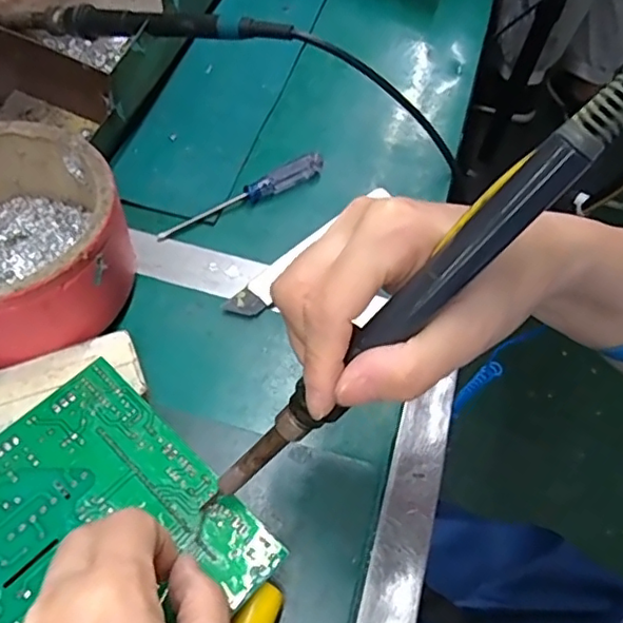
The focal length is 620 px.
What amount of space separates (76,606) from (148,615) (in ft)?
0.065

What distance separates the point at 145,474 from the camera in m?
0.260

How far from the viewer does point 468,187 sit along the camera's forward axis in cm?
141.8

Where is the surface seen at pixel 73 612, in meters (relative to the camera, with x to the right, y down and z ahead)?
(-0.065, 0.082, 0.165)

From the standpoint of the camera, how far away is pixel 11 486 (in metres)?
0.254

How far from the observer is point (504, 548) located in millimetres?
538

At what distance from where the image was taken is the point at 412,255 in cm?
19.4

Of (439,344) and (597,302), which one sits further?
(597,302)

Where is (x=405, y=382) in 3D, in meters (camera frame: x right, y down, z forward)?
(0.028, 0.022, 0.191)

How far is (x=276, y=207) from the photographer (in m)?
0.398

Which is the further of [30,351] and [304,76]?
[304,76]

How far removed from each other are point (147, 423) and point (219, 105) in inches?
10.33

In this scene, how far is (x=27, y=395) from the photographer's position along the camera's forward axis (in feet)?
0.974

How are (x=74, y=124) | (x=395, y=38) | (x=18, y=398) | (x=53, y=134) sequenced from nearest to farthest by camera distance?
(x=18, y=398) < (x=53, y=134) < (x=74, y=124) < (x=395, y=38)

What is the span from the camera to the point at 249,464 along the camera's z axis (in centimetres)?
23.5

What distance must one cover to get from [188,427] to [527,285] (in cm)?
18.3

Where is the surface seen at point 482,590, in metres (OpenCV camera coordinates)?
(0.126, 0.208, 0.461)

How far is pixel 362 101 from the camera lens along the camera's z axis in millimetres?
448

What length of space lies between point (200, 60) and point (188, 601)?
0.396 metres

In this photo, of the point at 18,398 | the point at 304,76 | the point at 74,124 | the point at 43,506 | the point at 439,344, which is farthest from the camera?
the point at 304,76

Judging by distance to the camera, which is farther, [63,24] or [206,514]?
[63,24]

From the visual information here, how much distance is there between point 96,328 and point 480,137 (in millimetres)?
1356

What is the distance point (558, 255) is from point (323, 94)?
28.5 cm
